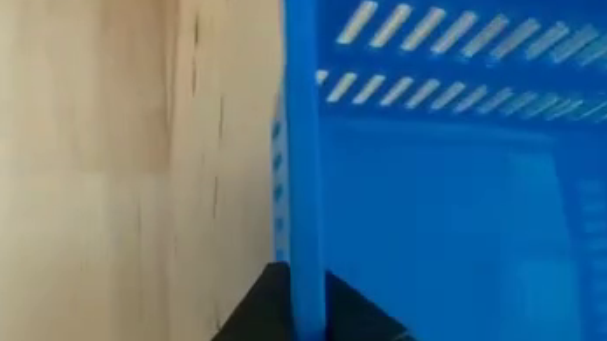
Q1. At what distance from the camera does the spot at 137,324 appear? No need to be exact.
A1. 16 centimeters

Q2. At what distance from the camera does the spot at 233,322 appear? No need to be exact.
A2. 8 centimeters

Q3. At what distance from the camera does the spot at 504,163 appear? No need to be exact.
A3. 18 centimeters

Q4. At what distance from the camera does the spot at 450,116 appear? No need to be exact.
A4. 17 centimeters

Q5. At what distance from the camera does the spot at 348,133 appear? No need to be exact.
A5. 17 centimeters

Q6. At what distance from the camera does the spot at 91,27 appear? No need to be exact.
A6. 17 centimeters

